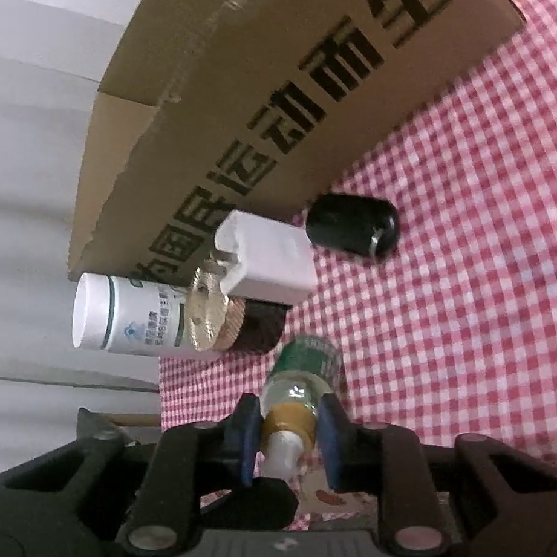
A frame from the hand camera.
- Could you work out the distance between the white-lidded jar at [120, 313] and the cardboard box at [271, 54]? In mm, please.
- about 186 millimeters
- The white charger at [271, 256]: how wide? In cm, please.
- about 5.5 centimeters
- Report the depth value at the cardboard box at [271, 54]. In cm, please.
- about 16.2 centimeters
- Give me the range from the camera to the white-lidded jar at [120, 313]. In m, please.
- about 0.276 meters
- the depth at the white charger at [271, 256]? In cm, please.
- about 24.1 centimeters
